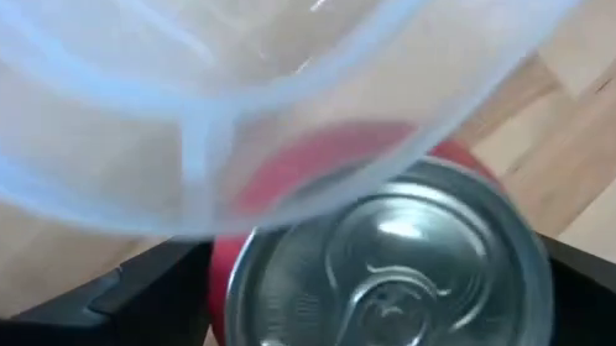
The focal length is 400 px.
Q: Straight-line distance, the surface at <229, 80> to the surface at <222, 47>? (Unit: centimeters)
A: 1.5 centimeters
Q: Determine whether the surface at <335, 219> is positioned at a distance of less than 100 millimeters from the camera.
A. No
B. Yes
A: B.
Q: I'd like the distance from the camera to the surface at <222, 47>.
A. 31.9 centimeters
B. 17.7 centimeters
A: B.
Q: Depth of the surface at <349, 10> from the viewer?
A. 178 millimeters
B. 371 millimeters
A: A.
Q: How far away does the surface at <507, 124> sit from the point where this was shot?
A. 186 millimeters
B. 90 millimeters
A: A.
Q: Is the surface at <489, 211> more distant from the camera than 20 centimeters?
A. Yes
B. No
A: B.
